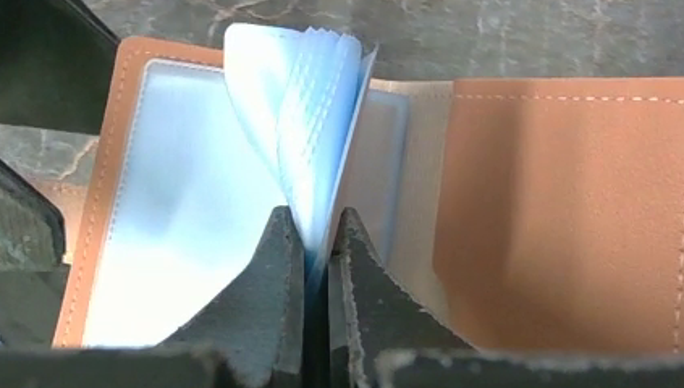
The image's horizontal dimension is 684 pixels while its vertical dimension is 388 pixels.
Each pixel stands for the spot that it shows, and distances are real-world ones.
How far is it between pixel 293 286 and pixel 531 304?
5.2 centimetres

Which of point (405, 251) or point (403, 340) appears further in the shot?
point (405, 251)

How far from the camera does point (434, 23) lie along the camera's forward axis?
0.668 ft

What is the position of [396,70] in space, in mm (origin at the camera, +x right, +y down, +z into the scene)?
(17, -38, 210)

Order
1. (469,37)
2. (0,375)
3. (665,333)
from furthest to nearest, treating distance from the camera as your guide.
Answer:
(469,37)
(665,333)
(0,375)

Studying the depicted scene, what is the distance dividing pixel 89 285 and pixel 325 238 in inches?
3.40

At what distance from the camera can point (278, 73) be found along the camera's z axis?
0.125 metres

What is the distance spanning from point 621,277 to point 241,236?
8.4cm

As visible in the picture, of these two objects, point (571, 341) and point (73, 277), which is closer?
point (571, 341)

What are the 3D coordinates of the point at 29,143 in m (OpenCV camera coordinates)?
(-0.143, -0.023, 0.316)

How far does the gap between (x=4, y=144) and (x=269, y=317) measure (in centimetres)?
28.6

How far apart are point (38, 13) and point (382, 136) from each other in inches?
4.73

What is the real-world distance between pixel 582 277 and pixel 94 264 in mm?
117

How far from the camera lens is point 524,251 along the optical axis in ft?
0.434

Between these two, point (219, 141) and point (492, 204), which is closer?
point (492, 204)

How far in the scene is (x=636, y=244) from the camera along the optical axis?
12.0 centimetres

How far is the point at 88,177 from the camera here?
11.44 inches

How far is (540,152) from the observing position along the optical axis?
0.132 meters

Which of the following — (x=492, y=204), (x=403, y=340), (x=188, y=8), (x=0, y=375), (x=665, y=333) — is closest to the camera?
(x=0, y=375)

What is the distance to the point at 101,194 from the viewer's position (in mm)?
177

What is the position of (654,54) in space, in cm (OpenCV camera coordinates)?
(7.6, -3.4, 16.9)

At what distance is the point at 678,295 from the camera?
0.116 metres

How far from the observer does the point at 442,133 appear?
0.147 m
